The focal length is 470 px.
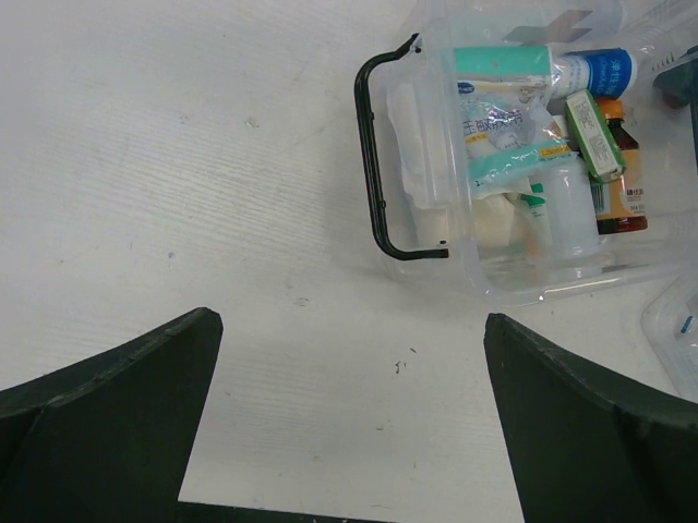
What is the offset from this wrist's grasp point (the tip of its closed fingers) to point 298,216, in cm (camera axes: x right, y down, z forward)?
(-3.3, -4.9, 16.4)

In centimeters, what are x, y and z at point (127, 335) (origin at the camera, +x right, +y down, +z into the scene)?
(-13.3, 4.4, 28.7)

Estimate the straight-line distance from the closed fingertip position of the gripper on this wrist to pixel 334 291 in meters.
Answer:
0.170

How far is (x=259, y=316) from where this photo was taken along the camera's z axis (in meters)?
0.307

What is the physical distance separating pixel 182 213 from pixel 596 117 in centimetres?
27.2

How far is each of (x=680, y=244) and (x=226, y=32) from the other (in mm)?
395

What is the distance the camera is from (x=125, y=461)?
0.094 metres

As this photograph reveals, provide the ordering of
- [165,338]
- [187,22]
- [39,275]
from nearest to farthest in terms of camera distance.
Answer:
[165,338] → [39,275] → [187,22]

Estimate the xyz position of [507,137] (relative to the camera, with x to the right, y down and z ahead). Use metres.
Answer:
(0.097, -0.075, 0.284)

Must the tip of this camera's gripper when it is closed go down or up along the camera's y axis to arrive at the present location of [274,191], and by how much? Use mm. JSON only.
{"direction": "up", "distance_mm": 64}

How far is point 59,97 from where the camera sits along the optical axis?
0.279m

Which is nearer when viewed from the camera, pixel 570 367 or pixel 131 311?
pixel 570 367

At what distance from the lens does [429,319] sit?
0.337m

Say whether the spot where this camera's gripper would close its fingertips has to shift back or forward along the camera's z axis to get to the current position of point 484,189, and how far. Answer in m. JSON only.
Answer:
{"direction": "forward", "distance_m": 0.133}

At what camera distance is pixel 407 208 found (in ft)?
1.092

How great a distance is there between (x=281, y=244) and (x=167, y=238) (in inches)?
2.76

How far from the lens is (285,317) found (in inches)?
12.24

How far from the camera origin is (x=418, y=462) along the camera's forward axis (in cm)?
33.5

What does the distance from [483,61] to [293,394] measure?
24.5 centimetres

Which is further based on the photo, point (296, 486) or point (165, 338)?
point (296, 486)

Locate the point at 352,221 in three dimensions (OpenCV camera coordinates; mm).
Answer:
(3, -27, 323)

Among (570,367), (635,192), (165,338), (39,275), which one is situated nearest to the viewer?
(570,367)

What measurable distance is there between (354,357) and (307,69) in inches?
7.75

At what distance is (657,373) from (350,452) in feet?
0.900

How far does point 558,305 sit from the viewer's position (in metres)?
0.365

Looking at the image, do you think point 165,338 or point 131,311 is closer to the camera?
point 165,338

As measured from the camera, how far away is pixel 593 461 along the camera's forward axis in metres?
0.075
